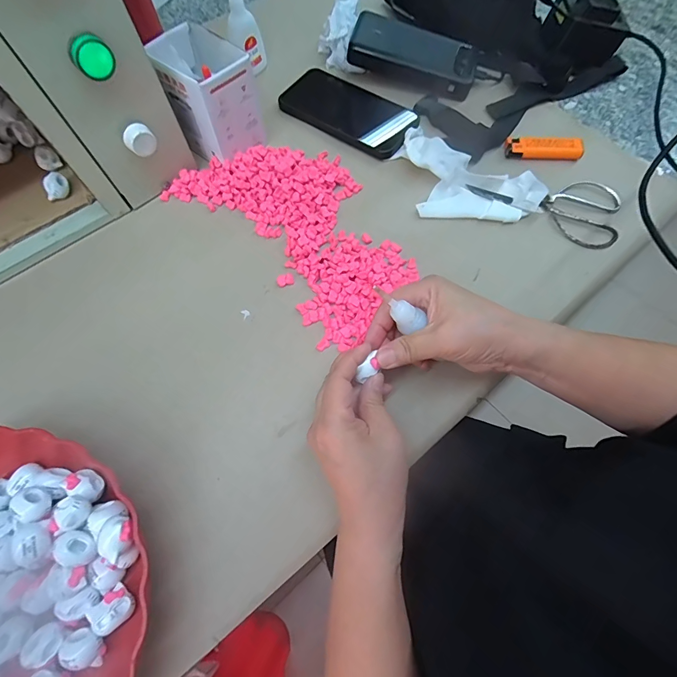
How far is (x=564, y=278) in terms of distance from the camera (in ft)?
1.226

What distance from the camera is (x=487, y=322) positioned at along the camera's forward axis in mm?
266

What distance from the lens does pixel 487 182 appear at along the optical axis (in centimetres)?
40.1

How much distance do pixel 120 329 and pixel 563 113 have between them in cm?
56.2

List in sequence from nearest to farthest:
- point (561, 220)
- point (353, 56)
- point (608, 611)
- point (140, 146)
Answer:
point (608, 611) < point (140, 146) < point (561, 220) < point (353, 56)

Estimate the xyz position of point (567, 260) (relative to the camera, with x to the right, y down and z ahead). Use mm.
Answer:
(229, -78, 376)

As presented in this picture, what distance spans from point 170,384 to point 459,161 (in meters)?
0.369

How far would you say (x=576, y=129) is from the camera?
44.9 cm

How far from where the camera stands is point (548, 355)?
0.921 ft

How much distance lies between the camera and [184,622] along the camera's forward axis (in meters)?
0.267

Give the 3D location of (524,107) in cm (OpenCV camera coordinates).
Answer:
(23.0, -28.6, 46.5)

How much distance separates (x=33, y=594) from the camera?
248 millimetres

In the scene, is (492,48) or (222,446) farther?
(492,48)

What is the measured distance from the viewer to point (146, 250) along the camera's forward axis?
0.395 meters

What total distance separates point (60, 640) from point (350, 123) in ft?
1.840

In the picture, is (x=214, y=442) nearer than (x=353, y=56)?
Yes

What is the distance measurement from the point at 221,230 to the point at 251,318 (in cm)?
11.5

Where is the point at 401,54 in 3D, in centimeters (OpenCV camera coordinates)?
(7.5, -33.8, 44.8)

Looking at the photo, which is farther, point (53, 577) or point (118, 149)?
point (118, 149)

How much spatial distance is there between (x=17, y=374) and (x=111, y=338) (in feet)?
0.262

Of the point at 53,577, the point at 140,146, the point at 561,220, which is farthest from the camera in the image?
the point at 561,220

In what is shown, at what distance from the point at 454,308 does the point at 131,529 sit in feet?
0.870

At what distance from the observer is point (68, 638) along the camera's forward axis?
0.821 feet
